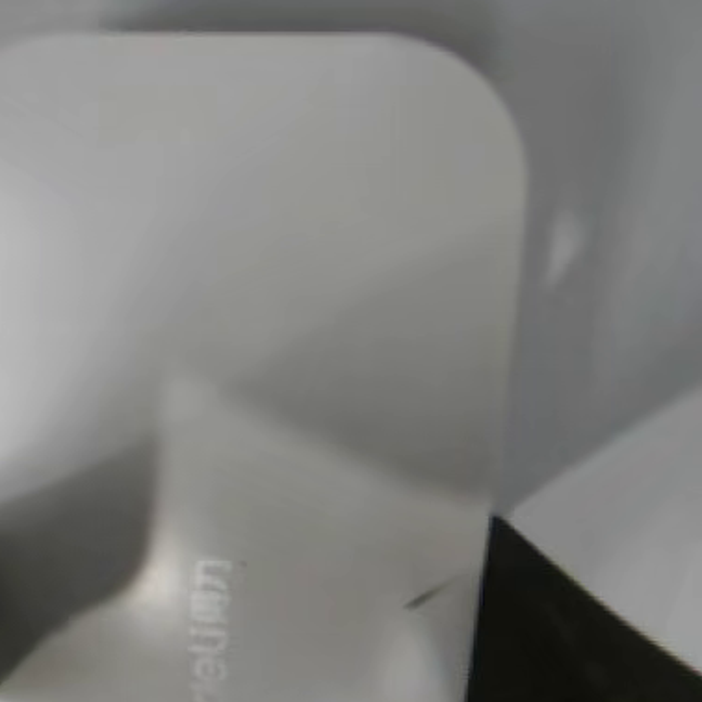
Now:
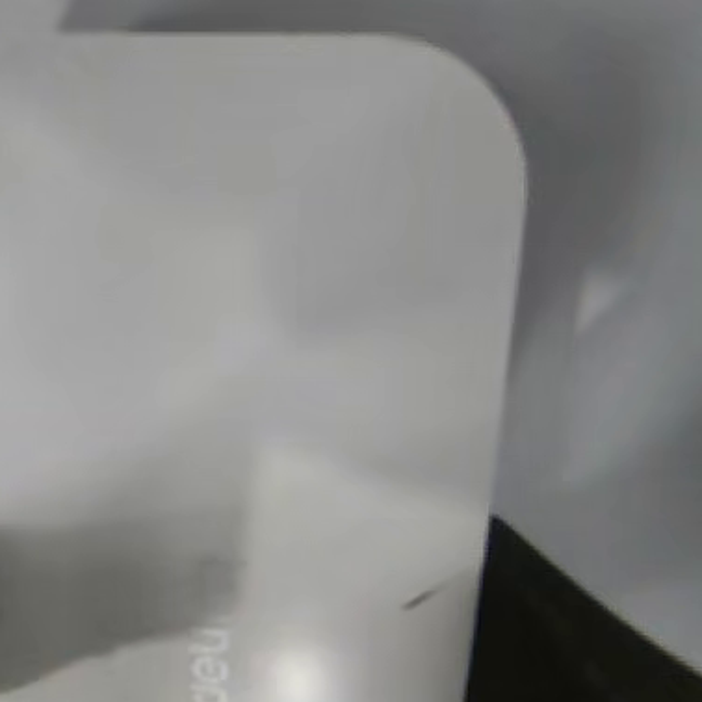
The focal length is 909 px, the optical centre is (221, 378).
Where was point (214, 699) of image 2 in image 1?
moved
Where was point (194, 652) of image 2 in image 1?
moved
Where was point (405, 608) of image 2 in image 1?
moved
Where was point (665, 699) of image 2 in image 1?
on the gripper
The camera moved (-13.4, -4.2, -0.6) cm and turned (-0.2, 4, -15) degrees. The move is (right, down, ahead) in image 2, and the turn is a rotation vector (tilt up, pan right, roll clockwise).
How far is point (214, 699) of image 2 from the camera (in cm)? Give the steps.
Match in image 1: it moved, so can't triangulate
Estimated depth ≈ 11.5 cm
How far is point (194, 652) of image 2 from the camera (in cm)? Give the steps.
Match in image 1: it moved, so can't triangulate
Estimated depth ≈ 11.2 cm
